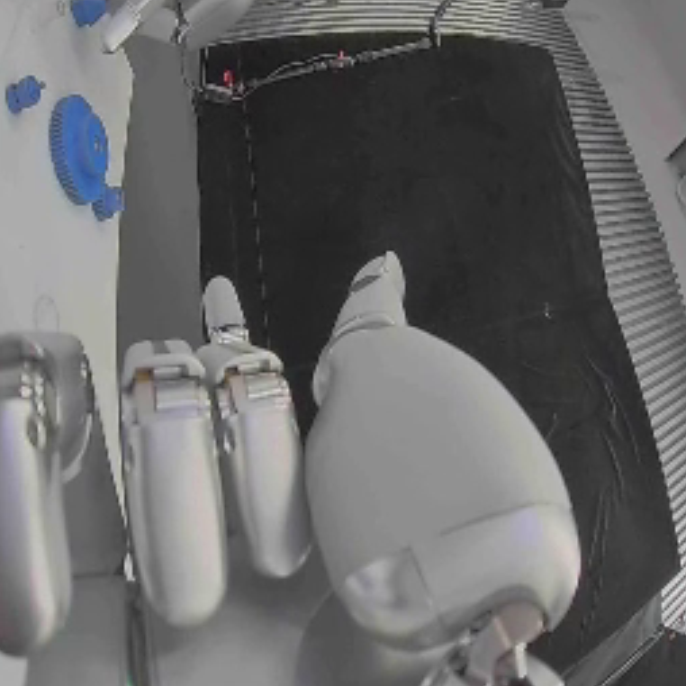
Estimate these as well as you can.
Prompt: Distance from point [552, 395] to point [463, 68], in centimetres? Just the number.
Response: 91.4

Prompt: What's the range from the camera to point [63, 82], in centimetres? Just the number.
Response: 17.6

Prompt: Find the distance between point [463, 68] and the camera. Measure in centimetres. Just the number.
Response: 107.8

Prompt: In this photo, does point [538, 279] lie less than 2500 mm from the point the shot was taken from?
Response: Yep.

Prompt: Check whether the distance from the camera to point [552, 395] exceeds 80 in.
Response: Nope.

